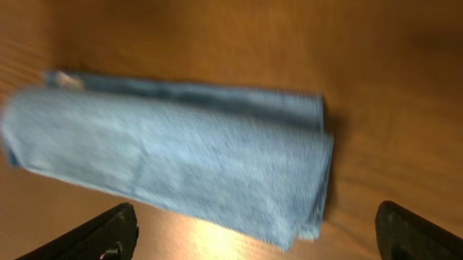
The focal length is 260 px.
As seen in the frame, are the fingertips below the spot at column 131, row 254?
no

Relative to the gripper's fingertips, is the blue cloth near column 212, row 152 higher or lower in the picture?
higher

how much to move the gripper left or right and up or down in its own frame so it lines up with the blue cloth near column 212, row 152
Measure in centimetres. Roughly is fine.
left by 3 cm, down by 3 cm

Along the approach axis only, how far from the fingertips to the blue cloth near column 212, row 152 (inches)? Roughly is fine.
approximately 4 in

